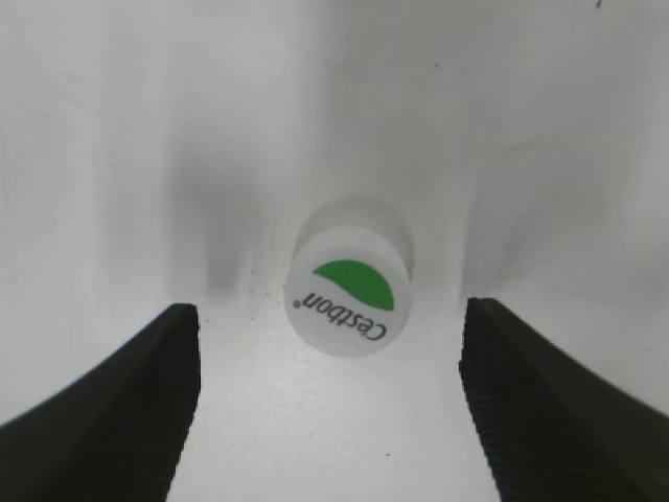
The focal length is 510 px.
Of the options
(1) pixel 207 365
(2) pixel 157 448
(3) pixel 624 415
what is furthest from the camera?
(1) pixel 207 365

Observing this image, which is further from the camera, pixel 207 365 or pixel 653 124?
pixel 207 365

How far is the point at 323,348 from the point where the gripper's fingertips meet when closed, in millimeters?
3

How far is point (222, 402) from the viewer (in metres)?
0.142

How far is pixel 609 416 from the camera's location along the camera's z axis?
0.240ft

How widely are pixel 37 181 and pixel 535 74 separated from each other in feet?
0.390

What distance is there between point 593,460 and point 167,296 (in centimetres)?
10.3

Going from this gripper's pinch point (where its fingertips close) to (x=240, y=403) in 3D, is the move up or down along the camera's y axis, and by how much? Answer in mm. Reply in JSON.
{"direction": "down", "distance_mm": 22}

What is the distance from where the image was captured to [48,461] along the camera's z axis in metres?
0.064

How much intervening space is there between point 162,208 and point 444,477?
0.106 meters

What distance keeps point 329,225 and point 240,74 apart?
0.040 meters

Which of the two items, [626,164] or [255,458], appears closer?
[626,164]

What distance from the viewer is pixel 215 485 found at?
0.150 m

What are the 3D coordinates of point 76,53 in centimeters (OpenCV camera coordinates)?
(-5.9, -4.0, 11.6)

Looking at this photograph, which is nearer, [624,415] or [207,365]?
[624,415]

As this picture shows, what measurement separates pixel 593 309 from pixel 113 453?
0.109 metres

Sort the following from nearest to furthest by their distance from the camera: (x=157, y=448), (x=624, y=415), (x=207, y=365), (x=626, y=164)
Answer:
(x=624, y=415)
(x=157, y=448)
(x=626, y=164)
(x=207, y=365)

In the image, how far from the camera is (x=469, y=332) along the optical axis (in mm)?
115

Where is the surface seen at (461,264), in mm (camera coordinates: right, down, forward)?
(30, 8, 125)

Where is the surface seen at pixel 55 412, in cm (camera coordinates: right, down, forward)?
(-4.1, 2.6, 7.6)

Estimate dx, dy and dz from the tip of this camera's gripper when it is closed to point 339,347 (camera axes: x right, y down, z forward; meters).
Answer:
(0.002, 0.002, 0.000)

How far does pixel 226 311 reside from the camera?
133mm

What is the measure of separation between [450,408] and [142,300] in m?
0.086

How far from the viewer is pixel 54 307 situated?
0.136 metres

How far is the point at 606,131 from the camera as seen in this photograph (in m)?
0.114

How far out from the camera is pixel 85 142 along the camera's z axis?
0.123m

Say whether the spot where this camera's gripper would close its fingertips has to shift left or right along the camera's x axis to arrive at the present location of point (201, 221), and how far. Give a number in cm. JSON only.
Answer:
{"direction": "left", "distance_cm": 3.2}
